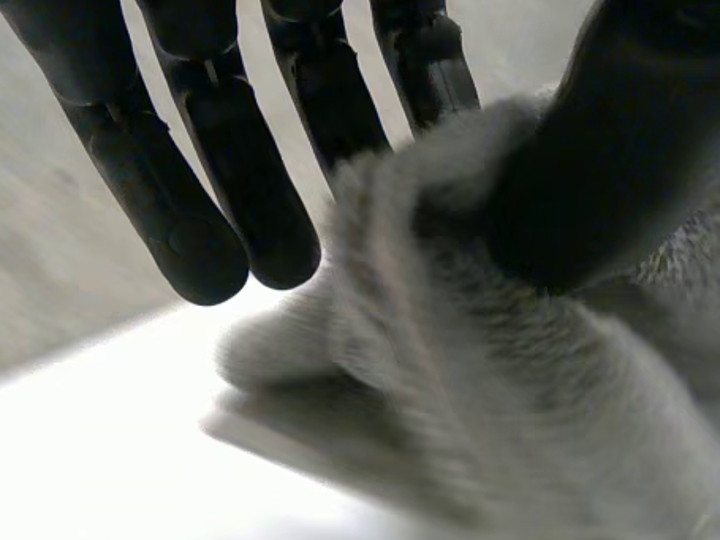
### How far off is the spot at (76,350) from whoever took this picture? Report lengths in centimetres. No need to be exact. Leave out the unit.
58

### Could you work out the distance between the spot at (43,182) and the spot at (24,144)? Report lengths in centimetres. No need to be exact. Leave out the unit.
3

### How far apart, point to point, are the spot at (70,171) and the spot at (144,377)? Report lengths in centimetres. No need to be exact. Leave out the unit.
23

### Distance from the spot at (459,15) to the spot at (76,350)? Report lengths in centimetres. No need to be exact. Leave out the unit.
73

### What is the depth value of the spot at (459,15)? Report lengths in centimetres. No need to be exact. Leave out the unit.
95

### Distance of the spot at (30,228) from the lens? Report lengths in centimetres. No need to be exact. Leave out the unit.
56

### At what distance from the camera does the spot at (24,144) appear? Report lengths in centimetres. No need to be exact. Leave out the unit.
55

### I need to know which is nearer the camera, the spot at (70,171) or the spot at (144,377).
spot at (144,377)

